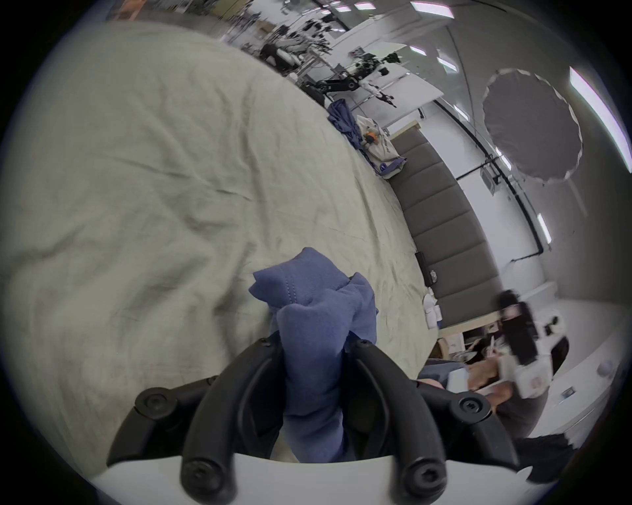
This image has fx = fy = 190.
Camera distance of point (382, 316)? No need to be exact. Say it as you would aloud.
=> Thirty-three centimetres.
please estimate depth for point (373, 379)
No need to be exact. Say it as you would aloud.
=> Six centimetres.
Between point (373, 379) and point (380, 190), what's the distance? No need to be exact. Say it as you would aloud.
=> Seventy-seven centimetres.
